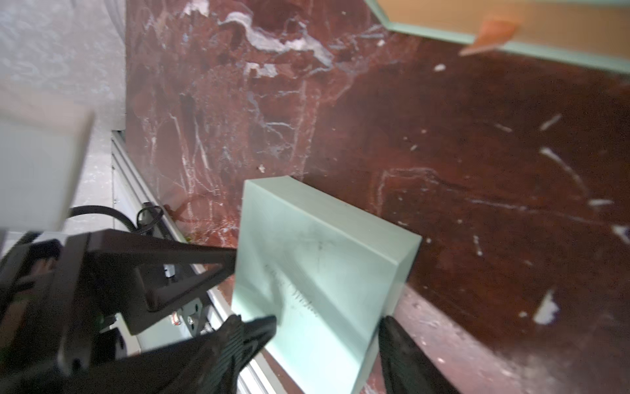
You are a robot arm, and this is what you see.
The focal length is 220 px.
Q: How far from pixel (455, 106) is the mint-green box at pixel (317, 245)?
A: approximately 8.0 centimeters
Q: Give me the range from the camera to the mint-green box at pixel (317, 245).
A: approximately 10.0 centimeters
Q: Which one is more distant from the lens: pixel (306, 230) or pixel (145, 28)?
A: pixel (145, 28)
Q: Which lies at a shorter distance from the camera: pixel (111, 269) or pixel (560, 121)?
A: pixel (560, 121)
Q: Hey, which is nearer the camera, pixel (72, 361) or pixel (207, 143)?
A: pixel (72, 361)
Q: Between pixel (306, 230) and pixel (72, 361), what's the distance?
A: approximately 9.2 centimeters
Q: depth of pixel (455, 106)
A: approximately 9.2 centimeters
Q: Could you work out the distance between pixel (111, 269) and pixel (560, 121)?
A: approximately 19.9 centimeters
